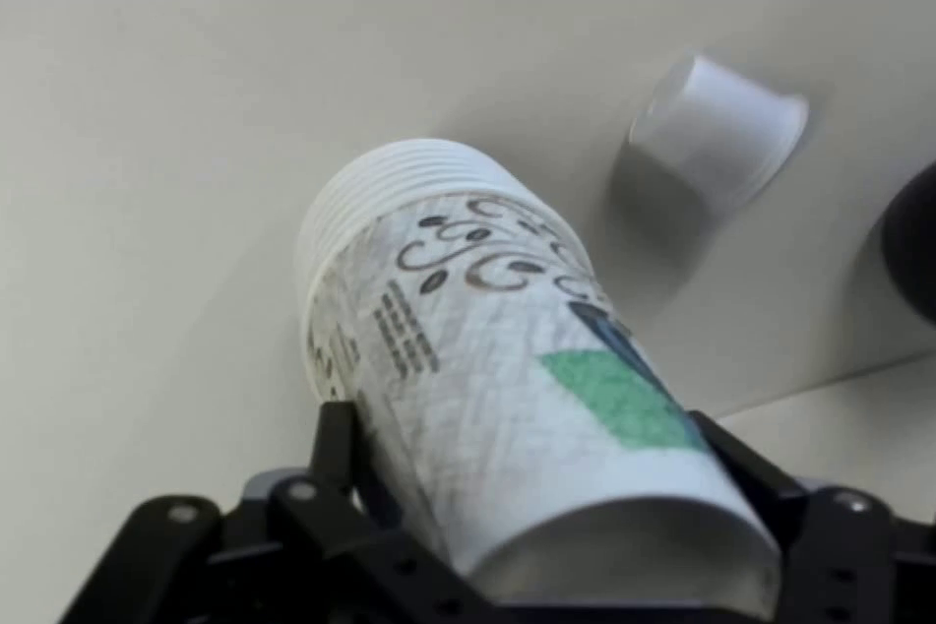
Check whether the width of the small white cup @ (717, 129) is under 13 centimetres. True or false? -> true
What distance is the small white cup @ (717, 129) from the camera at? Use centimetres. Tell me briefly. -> From the lens, the small white cup @ (717, 129) is about 26.7 centimetres away.
